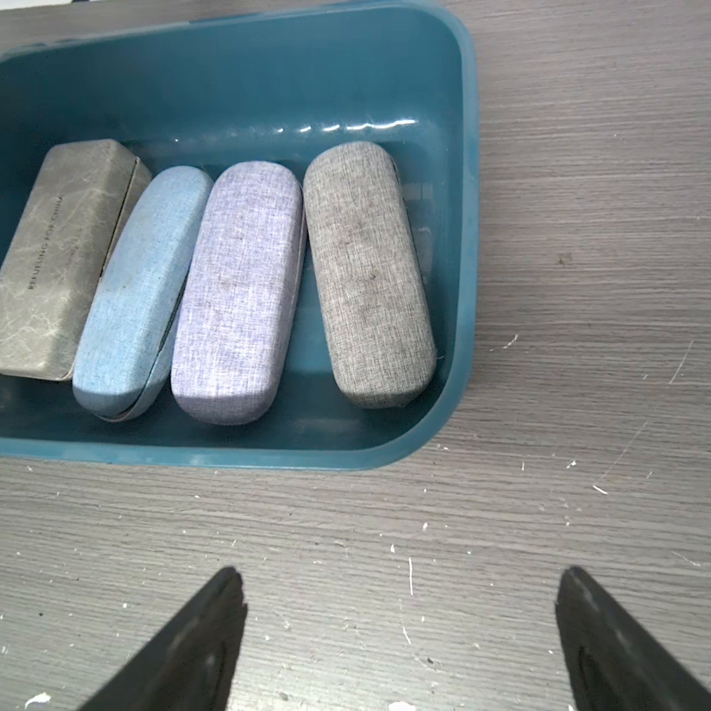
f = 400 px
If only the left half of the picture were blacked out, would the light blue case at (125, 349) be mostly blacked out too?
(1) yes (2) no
(1)

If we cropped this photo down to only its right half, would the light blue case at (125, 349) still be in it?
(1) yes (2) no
(2)

